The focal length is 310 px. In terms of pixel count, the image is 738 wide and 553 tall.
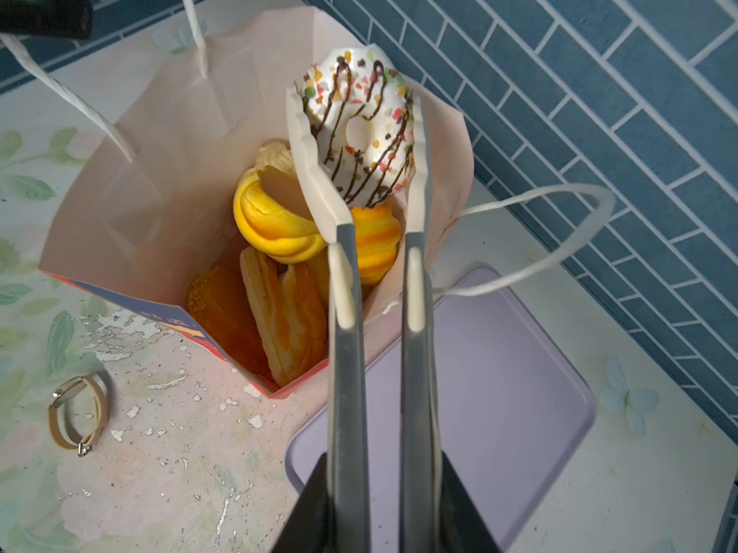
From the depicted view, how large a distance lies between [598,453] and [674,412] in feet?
0.552

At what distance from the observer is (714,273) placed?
1.252 feet

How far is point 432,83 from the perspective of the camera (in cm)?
50.5

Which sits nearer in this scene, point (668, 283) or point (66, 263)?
point (66, 263)

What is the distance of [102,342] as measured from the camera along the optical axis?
14.46 inches

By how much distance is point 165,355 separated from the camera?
37.4 centimetres

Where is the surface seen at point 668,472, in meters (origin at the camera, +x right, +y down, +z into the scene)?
(0.460, 0.280, 0.451)

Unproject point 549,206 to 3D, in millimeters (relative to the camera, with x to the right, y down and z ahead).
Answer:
(284, -103, 487)

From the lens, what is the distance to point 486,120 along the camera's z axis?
0.478 metres

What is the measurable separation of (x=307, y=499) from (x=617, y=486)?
1.878 feet

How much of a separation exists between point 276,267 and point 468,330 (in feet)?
1.051

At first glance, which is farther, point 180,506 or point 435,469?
point 180,506

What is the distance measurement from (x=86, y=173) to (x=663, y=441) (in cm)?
73.0

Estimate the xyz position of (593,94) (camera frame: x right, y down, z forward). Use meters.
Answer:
(0.261, -0.198, 0.363)

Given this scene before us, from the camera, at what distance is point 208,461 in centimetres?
35.1

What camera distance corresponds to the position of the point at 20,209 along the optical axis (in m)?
0.393

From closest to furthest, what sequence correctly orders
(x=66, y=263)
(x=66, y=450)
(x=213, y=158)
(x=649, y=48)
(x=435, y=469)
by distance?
(x=435, y=469) < (x=66, y=263) < (x=213, y=158) < (x=649, y=48) < (x=66, y=450)

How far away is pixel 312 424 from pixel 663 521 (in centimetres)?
53.0

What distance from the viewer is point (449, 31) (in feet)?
1.442

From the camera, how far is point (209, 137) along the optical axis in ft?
0.691

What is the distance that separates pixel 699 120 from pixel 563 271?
247 millimetres

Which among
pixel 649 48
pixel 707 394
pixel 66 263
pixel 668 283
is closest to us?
pixel 66 263
